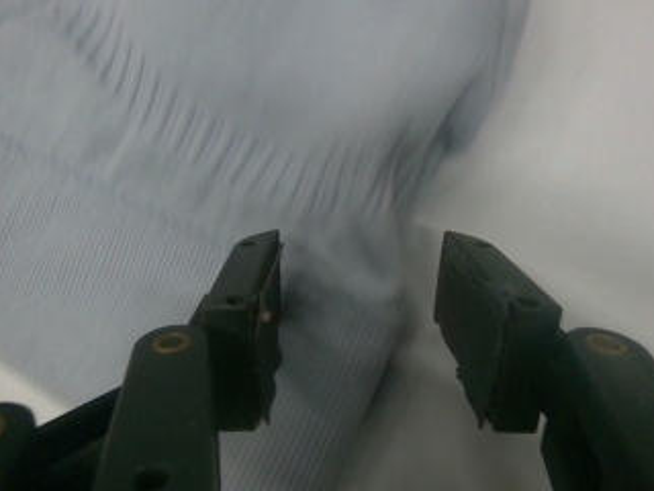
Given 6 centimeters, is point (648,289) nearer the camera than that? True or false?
false
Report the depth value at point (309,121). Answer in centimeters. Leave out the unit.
13.4
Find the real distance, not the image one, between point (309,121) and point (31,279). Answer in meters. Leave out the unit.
0.106
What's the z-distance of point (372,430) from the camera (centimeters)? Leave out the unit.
10.7
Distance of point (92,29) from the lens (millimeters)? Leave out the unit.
165
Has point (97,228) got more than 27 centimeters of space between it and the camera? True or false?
false
